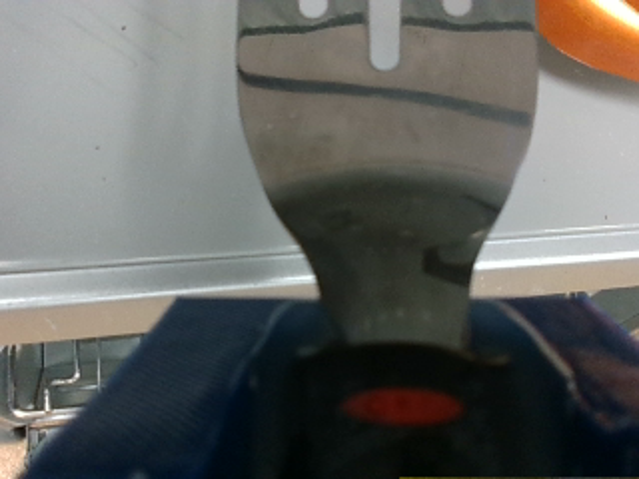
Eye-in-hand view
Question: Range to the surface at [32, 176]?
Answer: Approximately 0.17 metres.

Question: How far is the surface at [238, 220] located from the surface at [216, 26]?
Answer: Approximately 0.06 metres.

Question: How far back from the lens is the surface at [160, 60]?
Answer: Approximately 0.18 metres.

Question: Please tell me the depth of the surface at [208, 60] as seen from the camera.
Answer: Approximately 0.18 metres.

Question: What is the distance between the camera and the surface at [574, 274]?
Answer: Approximately 0.20 metres.

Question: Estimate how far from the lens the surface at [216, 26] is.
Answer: Approximately 0.19 metres.

